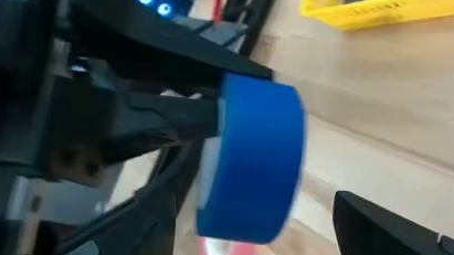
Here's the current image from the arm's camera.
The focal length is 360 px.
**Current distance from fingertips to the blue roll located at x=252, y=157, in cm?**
Close to 1.9 cm.

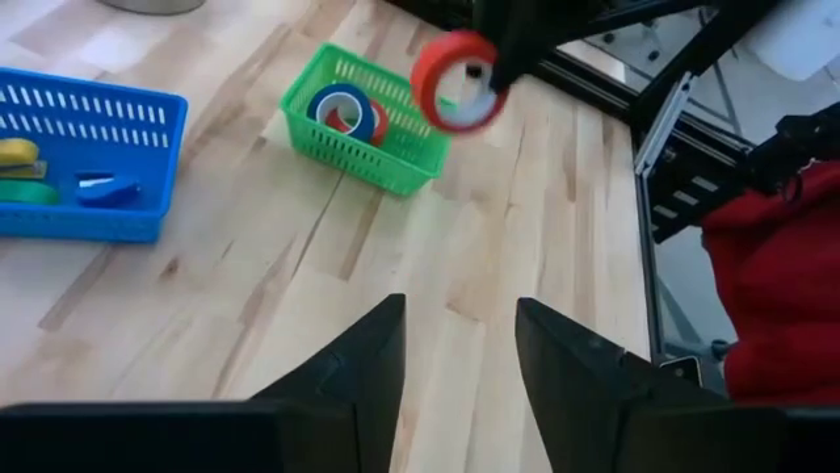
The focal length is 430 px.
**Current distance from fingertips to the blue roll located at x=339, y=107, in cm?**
Close to 36.4 cm.

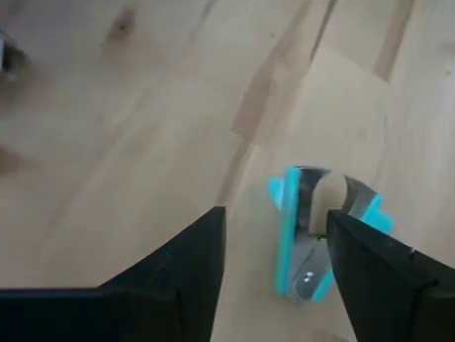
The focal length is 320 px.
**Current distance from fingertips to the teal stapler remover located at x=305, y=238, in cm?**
Close to 3.7 cm.

